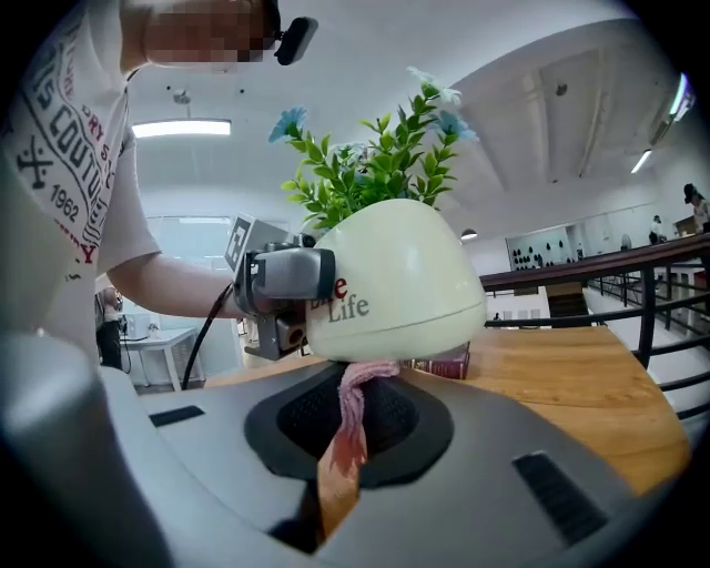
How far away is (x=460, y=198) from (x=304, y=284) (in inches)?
221.75

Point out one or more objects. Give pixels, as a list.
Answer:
- pot (402, 280)
- pink cloth (344, 434)

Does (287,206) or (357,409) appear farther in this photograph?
(287,206)

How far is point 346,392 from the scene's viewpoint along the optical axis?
0.087 meters

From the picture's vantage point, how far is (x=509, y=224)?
3.890 metres

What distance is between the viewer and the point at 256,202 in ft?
7.711

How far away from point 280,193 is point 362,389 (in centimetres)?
318.7

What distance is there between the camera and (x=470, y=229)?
467.2 centimetres

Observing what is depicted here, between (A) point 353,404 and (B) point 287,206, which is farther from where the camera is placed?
(B) point 287,206

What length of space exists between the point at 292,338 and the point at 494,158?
4.760 m

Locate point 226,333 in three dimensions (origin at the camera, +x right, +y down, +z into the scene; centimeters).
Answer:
(-185.2, 76.5, 201.6)

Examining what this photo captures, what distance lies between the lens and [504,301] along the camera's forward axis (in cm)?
415.8

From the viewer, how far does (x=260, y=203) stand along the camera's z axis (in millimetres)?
2384

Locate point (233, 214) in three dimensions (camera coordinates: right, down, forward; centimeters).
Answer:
(-189.6, -101.7, 218.1)

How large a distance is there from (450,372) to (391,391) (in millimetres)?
392

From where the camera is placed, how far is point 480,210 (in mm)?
4260

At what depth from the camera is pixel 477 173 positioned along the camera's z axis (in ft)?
10.332

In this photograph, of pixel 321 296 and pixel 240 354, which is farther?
pixel 240 354
